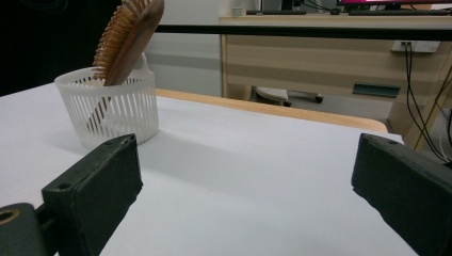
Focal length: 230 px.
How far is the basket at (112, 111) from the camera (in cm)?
31.4
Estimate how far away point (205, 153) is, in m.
0.32
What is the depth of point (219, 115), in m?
0.42
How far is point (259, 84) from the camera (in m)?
1.52
